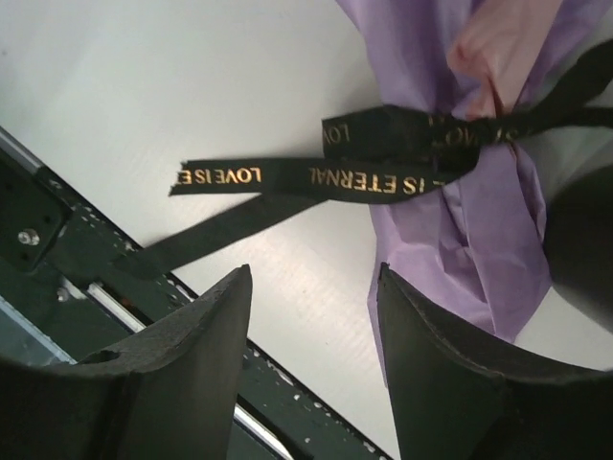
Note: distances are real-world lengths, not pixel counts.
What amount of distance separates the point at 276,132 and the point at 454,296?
0.522 feet

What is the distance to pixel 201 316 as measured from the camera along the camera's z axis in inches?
3.82

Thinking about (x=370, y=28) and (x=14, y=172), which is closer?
(x=370, y=28)

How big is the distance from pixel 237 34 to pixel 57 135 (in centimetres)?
16.1

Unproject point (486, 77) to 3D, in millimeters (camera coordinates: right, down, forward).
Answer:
(92, -78, 207)

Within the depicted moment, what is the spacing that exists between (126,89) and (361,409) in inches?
11.70

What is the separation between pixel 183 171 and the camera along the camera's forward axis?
0.306 metres

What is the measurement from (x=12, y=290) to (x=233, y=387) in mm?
323

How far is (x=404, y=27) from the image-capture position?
0.196 m

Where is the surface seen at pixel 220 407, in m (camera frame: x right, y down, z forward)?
(-0.022, 0.045, 0.104)

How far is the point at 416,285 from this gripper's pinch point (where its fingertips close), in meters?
0.120

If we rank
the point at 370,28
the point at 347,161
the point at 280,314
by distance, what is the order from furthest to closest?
the point at 280,314 > the point at 347,161 > the point at 370,28

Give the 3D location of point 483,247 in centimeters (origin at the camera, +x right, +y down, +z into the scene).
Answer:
(10.0, 1.0, 23.0)

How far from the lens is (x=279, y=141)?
0.289 metres

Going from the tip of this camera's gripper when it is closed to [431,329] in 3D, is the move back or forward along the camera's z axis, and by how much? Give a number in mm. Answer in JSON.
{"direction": "back", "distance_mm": 61}

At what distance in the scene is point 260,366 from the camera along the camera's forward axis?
0.325 metres

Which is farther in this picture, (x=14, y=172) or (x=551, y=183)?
(x=14, y=172)

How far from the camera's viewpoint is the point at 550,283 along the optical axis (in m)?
0.251

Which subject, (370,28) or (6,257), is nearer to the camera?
(370,28)

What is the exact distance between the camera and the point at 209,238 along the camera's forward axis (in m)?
0.313

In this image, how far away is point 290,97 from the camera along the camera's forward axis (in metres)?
0.282

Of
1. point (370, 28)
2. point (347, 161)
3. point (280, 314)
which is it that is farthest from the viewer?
point (280, 314)

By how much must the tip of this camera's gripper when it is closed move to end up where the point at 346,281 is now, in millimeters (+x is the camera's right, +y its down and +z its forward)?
(26, 20, 150)

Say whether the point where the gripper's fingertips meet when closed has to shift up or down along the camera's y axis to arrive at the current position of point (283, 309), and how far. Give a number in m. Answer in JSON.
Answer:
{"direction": "down", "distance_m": 0.043}

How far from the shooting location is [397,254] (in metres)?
0.244

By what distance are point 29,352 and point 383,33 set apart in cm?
38.3
